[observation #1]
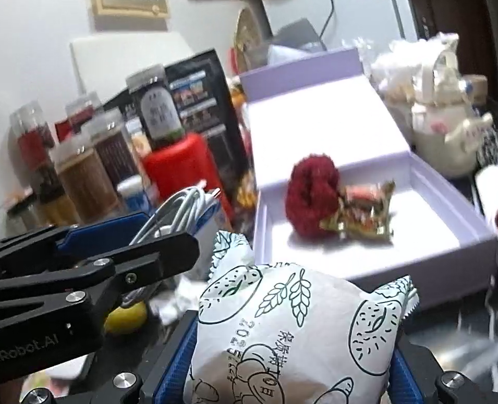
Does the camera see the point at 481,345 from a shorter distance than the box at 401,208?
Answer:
yes
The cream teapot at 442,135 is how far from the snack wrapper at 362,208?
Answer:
16.3 centimetres
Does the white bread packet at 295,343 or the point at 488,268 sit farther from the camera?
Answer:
It would be the point at 488,268.
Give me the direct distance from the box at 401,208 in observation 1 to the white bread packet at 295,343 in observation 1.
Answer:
~35.5 centimetres
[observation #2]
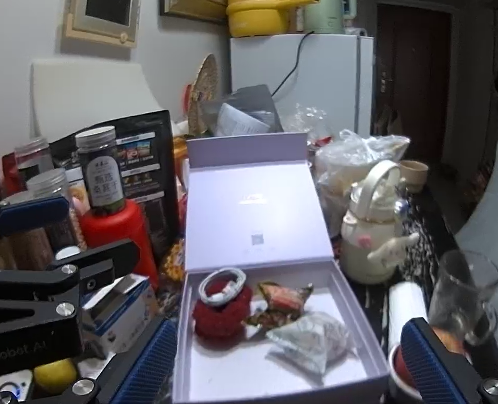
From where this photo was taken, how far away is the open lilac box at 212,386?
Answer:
Around 32.7 centimetres.
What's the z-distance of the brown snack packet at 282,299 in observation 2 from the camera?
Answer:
That's 39.3 centimetres.
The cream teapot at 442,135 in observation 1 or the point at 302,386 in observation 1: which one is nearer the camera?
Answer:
The point at 302,386 in observation 1 is the nearer one.
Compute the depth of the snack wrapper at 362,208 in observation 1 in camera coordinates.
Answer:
Approximately 34.6 centimetres.
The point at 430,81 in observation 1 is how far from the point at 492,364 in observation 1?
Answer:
~34.6 centimetres
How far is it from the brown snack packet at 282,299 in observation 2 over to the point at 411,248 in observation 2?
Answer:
They're about 32.7 centimetres apart.
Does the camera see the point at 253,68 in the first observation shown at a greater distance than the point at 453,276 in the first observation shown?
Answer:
yes
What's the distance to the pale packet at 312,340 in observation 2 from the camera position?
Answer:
Approximately 33.0 centimetres.
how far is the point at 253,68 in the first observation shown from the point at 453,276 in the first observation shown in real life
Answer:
I'd say 68.8 centimetres.
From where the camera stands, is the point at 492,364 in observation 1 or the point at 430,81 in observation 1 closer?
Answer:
The point at 492,364 in observation 1 is closer to the camera.
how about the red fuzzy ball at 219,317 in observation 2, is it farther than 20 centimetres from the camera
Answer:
yes
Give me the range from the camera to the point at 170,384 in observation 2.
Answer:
33.4 centimetres or so.
